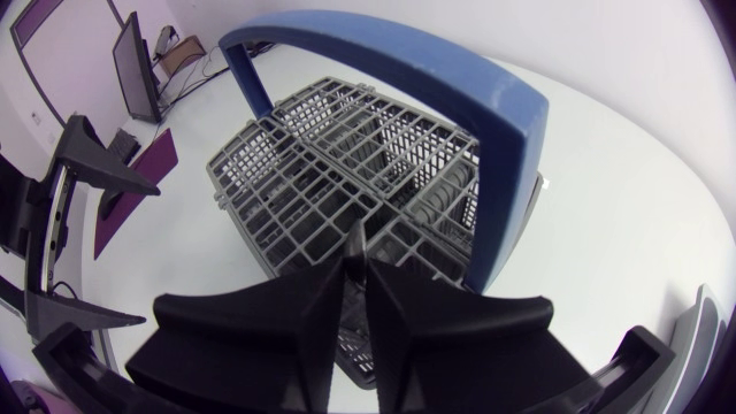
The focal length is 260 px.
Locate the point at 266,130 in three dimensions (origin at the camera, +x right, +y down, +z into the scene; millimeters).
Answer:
(-77, -54, 209)

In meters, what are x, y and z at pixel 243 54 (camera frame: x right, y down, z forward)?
(-0.088, -0.107, 0.167)

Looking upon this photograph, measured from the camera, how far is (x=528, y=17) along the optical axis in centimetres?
31.2

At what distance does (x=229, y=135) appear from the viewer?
0.45 m

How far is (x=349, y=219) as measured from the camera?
14.5 centimetres

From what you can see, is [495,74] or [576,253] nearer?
[495,74]

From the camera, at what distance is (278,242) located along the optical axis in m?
0.14

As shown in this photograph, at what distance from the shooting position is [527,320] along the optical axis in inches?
1.44

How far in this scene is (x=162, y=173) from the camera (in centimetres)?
45.1

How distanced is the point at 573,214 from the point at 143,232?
65.2 centimetres

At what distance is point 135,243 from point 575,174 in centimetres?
70.6

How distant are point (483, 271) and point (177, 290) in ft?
1.18

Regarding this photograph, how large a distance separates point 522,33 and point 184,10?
207.7 centimetres

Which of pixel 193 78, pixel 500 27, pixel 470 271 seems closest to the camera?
pixel 470 271

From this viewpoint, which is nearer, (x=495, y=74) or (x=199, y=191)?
(x=495, y=74)

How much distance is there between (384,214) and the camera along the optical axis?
0.14m

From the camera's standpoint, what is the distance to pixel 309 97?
22.6 centimetres
